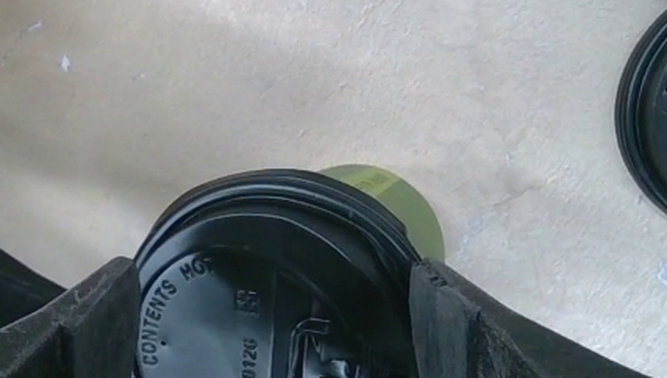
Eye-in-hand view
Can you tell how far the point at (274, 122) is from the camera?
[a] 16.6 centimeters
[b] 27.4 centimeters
[b]

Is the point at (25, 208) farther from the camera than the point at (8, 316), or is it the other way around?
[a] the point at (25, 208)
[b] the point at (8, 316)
[a]

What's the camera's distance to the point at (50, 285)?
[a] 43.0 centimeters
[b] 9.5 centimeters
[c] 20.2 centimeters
[c]

